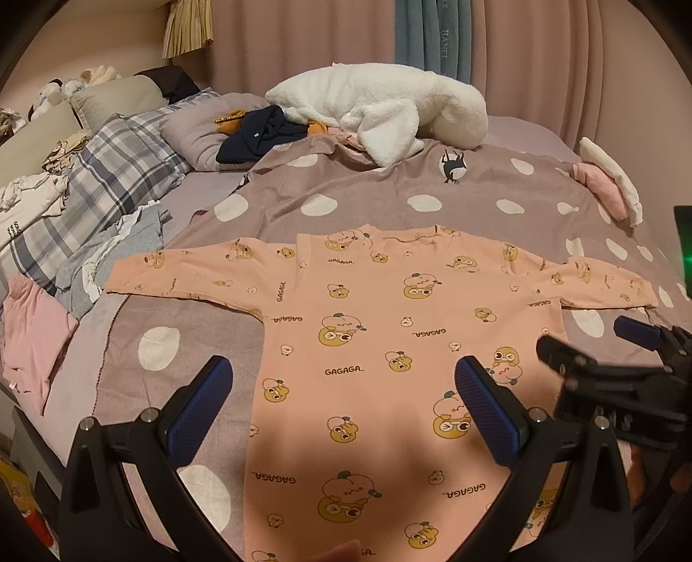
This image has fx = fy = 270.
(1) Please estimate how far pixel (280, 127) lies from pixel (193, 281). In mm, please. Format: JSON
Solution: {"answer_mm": 481}
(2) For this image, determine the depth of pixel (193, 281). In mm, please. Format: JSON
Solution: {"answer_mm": 322}
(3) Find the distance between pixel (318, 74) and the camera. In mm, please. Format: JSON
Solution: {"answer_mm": 566}
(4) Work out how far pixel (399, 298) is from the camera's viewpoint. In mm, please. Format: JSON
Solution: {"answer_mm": 294}
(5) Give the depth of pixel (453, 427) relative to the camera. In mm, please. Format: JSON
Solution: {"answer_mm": 184}
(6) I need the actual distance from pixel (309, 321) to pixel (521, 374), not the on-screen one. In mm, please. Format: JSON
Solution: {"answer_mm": 228}
